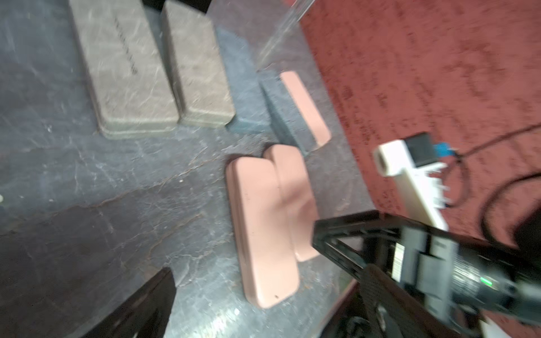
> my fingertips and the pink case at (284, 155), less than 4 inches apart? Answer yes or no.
no
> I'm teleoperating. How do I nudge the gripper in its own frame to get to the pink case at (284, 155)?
right 1.0 inches, down 1.3 inches, forward 8.5 inches
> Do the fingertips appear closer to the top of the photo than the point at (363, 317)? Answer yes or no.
yes
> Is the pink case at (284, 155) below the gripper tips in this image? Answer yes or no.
no
